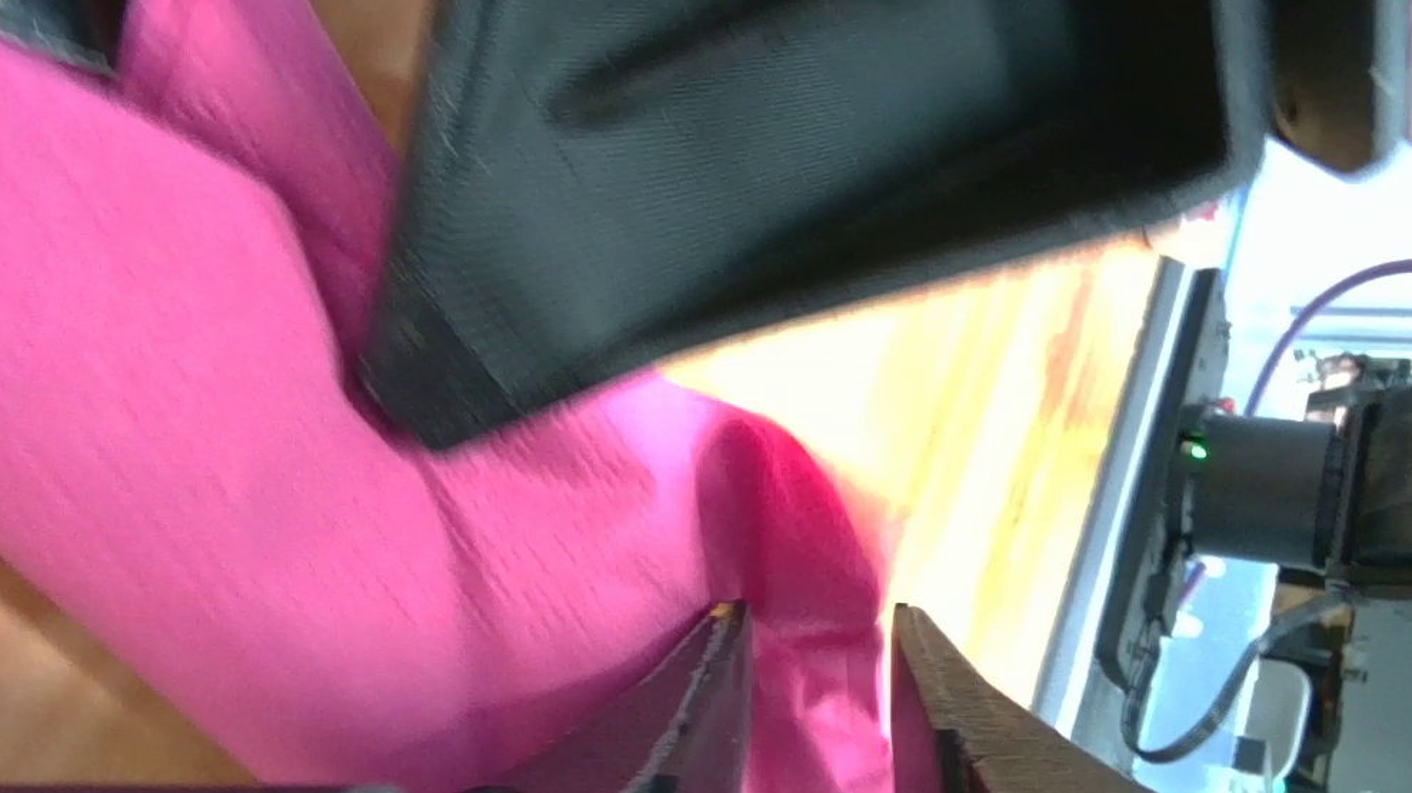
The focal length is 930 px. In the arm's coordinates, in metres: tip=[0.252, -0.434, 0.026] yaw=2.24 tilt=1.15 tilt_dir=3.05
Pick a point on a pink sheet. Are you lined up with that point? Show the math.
Pink sheet: pixel (382, 602)
Going straight down, the gripper lands at: (797, 627)
Error right in the picture ≈ -0.067 m
Error up in the picture ≈ 0.016 m
Picture right, in the arm's axes = (cos(yaw), sin(yaw)) = (cos(2.24), sin(2.24)) = (-0.620, 0.784)
Picture up, in the arm's axes = (-sin(yaw), cos(yaw)) = (-0.784, -0.620)
Move = error right × picture right + error up × picture up = -0.067 × (-0.620, 0.784) + 0.016 × (-0.784, -0.620) = (0.029, -0.062) m
Target = tip + move = (0.252, -0.434) + (0.029, -0.062) = (0.281, -0.496) m
Length of the move = √(0.029² + (-0.062)²) = 0.068 m
Lined up (within 0.02 m)? 0.068 ≥ 0.02, so no
